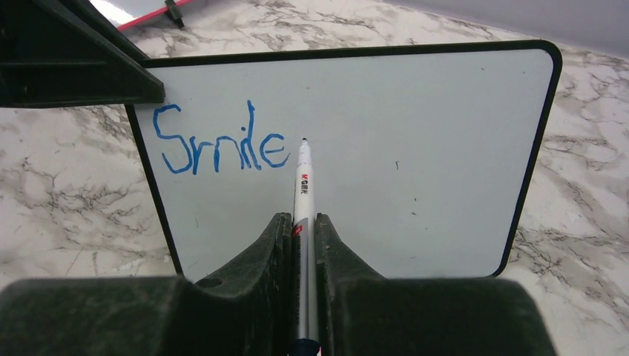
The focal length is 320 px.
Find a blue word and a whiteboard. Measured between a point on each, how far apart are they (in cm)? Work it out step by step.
Blue word: at (193, 150), depth ≈ 23.6 cm
Whiteboard: at (420, 118), depth ≈ 23.5 cm
Gap in the image plane ≈ 16.8 cm
Depth gap = 23.6 − 23.5 = 0.1 cm
Total distance = √(gap in the image plane² + depth gap²) = √(16.8² + 0.1²) = 16.8 cm
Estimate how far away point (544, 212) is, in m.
0.368
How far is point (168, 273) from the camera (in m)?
0.330
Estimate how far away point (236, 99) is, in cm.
22.3
